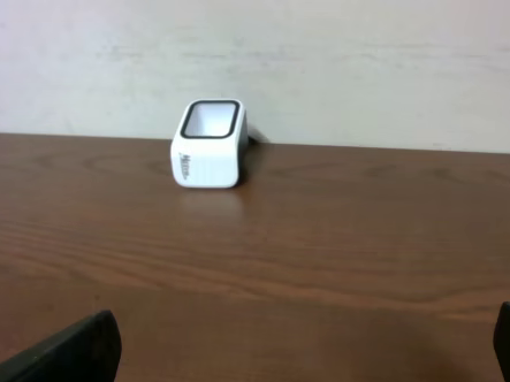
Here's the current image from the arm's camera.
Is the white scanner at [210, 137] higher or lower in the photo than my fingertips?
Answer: Higher
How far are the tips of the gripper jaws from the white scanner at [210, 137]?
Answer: About 41 cm
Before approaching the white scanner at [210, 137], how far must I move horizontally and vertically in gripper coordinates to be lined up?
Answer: Left 12 cm, then down 5 cm
